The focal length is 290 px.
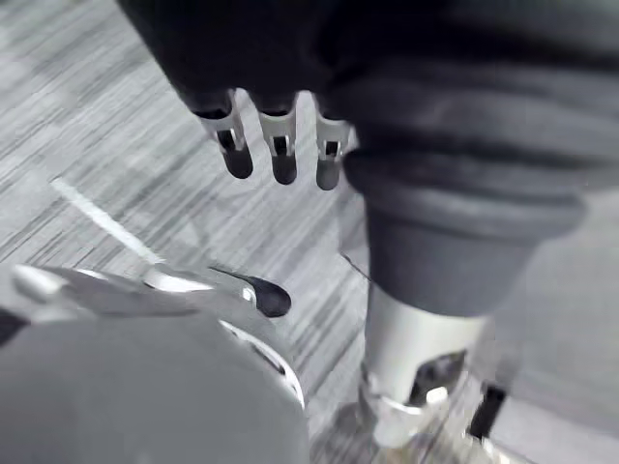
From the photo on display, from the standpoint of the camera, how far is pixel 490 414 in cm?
68.7

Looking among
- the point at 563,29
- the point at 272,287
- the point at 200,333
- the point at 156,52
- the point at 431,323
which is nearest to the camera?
the point at 563,29

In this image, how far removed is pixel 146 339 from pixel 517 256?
15.1 centimetres

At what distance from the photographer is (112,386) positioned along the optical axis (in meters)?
0.109

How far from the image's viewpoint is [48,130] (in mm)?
507

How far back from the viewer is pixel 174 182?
559mm

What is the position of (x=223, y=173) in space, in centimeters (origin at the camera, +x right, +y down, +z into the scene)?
(-18.8, -13.9, 59.1)

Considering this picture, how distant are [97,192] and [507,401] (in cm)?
96.1

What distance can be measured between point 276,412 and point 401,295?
0.117m

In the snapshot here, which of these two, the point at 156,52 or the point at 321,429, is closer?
the point at 156,52

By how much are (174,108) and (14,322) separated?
1.869 ft

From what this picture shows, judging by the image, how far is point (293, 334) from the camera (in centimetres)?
58.9

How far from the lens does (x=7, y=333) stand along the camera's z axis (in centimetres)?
11.2

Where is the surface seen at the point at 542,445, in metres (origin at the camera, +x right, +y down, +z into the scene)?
(0.446, 0.402, 0.573)

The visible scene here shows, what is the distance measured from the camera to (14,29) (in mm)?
511

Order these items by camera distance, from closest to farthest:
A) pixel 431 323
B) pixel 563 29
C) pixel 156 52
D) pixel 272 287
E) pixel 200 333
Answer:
pixel 563 29 < pixel 156 52 < pixel 431 323 < pixel 200 333 < pixel 272 287

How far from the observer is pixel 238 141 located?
15.2 cm

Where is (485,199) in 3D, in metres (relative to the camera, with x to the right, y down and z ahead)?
(0.035, -0.009, 0.060)

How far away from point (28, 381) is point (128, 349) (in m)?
0.033

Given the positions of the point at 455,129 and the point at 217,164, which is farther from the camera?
the point at 217,164

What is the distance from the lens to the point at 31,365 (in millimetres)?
102

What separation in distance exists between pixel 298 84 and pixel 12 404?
128 mm

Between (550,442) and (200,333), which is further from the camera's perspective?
(550,442)
